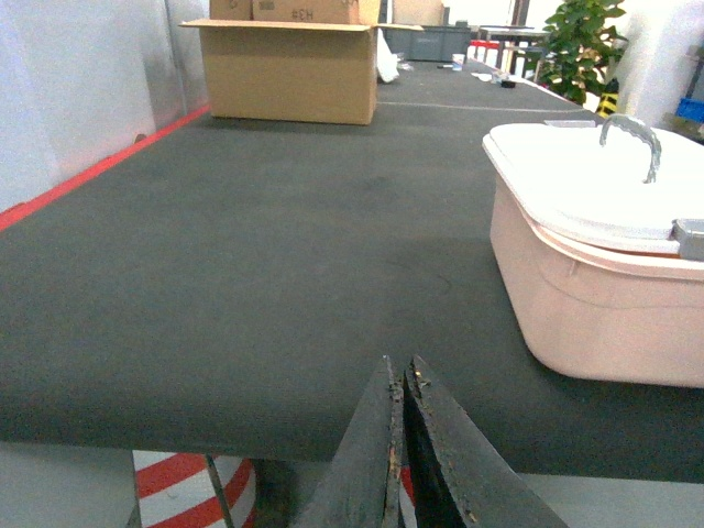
(1) In this picture, how far from the camera is the bench @ (254, 276), in mm? Digits only.
Solution: 545
(2) Find the depth of the spot at pixel (545, 421). Measure in mm. Digits only.
Solution: 378
(3) Tell me how far into the scene the spot at pixel (213, 54) sits, measured from the camera. Measure in mm. Digits only.
Solution: 1182
(4) Need to know if the spot at pixel (237, 309) is further from the camera than the spot at pixel (321, 168).
Solution: no
(5) In this picture, how far from the camera is the spot at pixel (39, 355), in mm? Digits only.
Solution: 420
(6) Which is further into the scene, the spot at pixel (365, 252) or the spot at pixel (105, 398)?
Solution: spot at pixel (365, 252)
